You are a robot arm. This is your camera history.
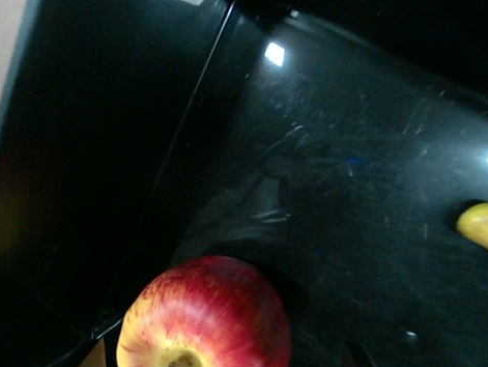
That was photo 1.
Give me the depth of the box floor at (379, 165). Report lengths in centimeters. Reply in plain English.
The depth of the box floor at (379, 165) is 18.2 centimetres.

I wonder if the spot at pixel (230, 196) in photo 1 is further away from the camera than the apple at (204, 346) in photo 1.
Yes

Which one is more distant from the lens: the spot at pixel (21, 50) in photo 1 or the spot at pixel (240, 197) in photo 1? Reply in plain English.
As for the spot at pixel (21, 50) in photo 1 and the spot at pixel (240, 197) in photo 1, the farther away is the spot at pixel (240, 197) in photo 1.

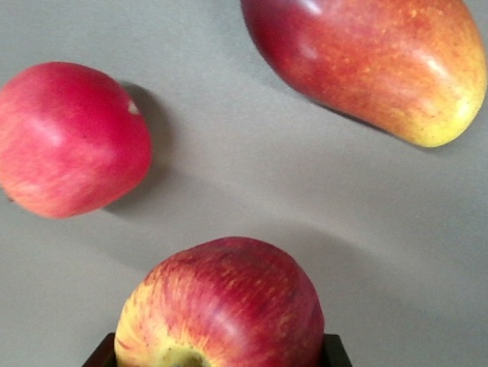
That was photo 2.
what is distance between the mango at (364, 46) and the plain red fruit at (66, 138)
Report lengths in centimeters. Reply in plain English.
The Euclidean distance from the mango at (364, 46) to the plain red fruit at (66, 138) measures 13.2 centimetres.

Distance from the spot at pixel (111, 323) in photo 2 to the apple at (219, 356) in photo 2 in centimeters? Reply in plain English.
The real-world distance between the apple at (219, 356) in photo 2 and the spot at pixel (111, 323) in photo 2 is approximately 17.7 centimetres.

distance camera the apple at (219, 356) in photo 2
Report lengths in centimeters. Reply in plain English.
From where the picture was taken, the apple at (219, 356) in photo 2 is about 11.9 centimetres away.

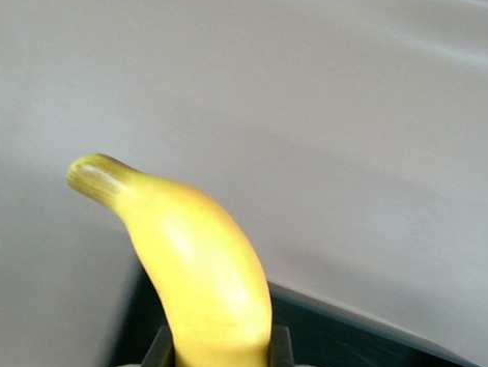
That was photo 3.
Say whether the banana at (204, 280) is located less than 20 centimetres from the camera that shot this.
Yes

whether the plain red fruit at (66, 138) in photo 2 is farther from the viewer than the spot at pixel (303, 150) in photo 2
No

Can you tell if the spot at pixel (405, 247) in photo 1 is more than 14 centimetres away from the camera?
Yes

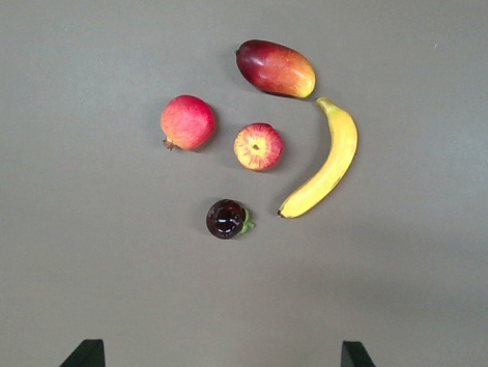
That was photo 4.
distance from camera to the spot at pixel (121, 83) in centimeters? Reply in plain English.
The estimated depth of the spot at pixel (121, 83) from the camera is 65.3 centimetres.

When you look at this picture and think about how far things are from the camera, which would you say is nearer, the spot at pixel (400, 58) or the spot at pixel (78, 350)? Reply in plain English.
In the depth comparison of the spot at pixel (400, 58) and the spot at pixel (78, 350), the closer one is the spot at pixel (78, 350).

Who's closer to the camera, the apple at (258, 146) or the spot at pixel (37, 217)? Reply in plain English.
Looking at the apple at (258, 146) and the spot at pixel (37, 217), what sits nearer the lens is the apple at (258, 146).

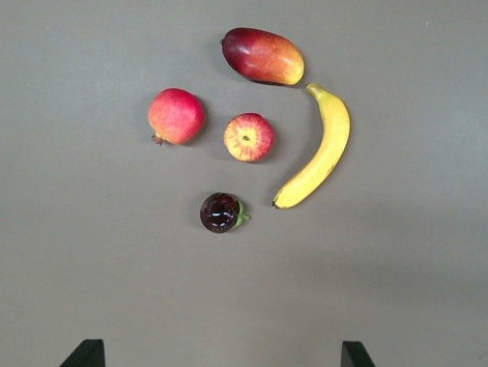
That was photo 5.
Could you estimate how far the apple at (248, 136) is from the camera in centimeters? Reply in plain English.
Seen from the camera, the apple at (248, 136) lies at a depth of 56.7 centimetres.

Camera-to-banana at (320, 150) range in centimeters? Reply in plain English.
The distance from the camera to the banana at (320, 150) comes out to 59.0 centimetres.

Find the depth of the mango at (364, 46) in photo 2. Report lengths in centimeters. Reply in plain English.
The z-distance from the camera to the mango at (364, 46) in photo 2 is 15.9 centimetres.

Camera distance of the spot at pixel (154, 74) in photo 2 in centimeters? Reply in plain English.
Looking through the camera, the spot at pixel (154, 74) in photo 2 is about 23.4 centimetres away.

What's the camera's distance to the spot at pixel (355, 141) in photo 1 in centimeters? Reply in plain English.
The distance from the camera to the spot at pixel (355, 141) in photo 1 is 18.4 centimetres.

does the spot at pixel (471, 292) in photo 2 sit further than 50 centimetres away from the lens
No

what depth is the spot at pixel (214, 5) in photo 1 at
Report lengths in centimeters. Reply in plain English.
The camera sees the spot at pixel (214, 5) in photo 1 at a depth of 18.4 centimetres.

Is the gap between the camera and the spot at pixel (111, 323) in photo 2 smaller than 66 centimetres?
Yes

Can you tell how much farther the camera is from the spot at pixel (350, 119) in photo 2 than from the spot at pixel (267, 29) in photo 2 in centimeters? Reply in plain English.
How much farther the spot at pixel (350, 119) in photo 2 is than the spot at pixel (267, 29) in photo 2 from the camera: 4.1 centimetres.

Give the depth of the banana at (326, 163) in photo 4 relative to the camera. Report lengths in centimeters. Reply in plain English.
The depth of the banana at (326, 163) in photo 4 is 60.3 centimetres.

